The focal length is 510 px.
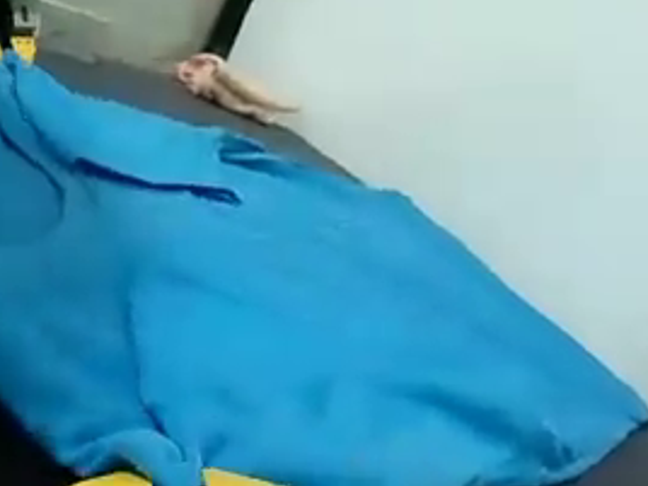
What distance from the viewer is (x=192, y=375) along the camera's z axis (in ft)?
0.549

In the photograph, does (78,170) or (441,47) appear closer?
(78,170)

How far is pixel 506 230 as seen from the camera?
685mm

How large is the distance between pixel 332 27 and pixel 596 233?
628 mm

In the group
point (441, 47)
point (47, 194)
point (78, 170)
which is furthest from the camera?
point (441, 47)

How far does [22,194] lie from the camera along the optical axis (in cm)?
21.0

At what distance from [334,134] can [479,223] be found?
13.12 inches

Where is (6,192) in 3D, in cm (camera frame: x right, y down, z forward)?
(-14.7, -2.4, 20.4)

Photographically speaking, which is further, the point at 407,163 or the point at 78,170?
the point at 407,163

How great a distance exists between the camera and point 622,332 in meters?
0.553

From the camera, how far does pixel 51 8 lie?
1.832 feet

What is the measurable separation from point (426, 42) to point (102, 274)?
749 mm

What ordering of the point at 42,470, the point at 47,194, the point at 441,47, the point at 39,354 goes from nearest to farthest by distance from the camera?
the point at 42,470 < the point at 39,354 < the point at 47,194 < the point at 441,47

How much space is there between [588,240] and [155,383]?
1.979 ft

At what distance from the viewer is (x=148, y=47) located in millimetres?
1081

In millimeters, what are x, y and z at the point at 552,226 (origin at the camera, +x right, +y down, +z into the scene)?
(310, -21, 638)

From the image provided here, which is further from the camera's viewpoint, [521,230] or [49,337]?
[521,230]

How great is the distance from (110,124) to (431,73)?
59.7 centimetres

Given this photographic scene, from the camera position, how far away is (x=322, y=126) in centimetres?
93.9

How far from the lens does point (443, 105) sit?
773mm

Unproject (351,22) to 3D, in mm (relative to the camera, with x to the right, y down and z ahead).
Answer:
(70, -413, 912)

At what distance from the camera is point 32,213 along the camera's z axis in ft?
0.662

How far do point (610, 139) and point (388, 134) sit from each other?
1.233 ft
